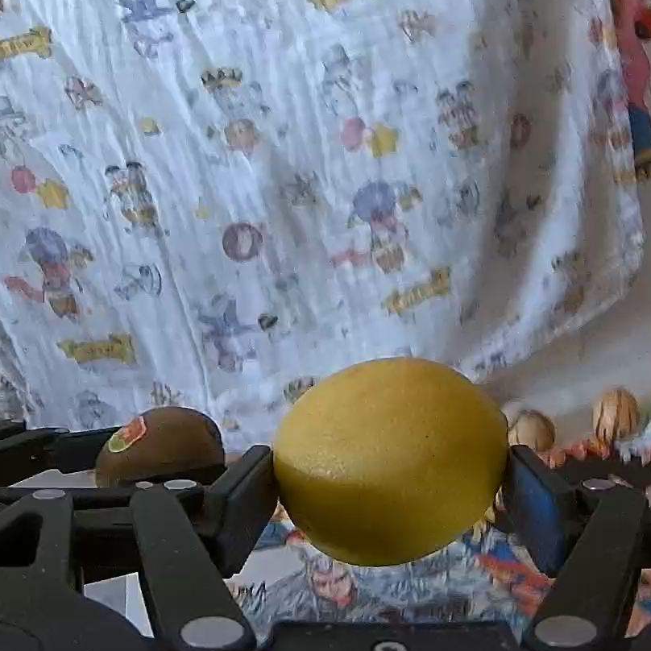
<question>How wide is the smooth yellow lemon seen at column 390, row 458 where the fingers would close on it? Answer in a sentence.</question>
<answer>From the image, the width of the smooth yellow lemon seen at column 390, row 458 is estimated at 52 mm.</answer>
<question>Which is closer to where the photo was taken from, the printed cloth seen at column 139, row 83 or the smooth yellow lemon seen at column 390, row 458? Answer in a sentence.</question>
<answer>Of the printed cloth seen at column 139, row 83 and the smooth yellow lemon seen at column 390, row 458, the lower depth value goes to the smooth yellow lemon.</answer>
